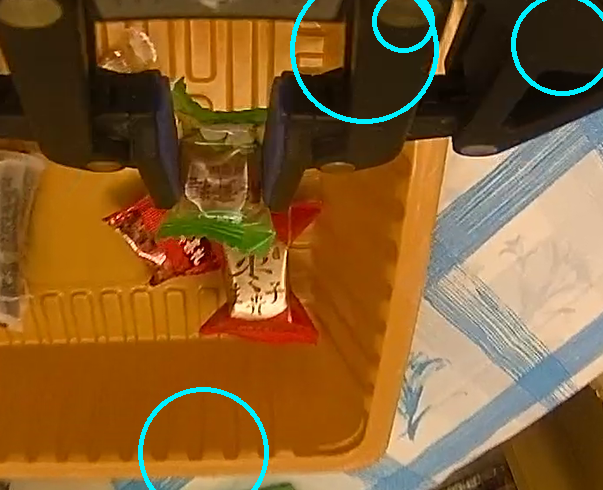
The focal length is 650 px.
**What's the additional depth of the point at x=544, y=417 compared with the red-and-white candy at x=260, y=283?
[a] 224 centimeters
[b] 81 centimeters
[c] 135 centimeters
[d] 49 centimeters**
b

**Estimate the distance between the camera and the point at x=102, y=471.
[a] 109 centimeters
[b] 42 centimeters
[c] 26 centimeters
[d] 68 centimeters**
c

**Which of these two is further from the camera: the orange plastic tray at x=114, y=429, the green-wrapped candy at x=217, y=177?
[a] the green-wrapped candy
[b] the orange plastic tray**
b

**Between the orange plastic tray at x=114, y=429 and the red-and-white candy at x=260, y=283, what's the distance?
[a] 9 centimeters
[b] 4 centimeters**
a

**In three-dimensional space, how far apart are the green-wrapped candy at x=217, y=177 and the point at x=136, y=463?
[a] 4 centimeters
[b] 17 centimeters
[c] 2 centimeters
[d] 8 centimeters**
b

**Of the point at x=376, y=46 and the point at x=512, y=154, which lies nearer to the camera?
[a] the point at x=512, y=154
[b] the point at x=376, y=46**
b

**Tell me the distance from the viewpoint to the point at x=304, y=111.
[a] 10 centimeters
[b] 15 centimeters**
a

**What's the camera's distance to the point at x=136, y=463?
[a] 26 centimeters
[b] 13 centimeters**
a

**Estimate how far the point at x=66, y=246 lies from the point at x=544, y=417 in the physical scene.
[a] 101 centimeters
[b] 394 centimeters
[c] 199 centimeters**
a

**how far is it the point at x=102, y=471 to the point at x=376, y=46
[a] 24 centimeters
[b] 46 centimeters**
a

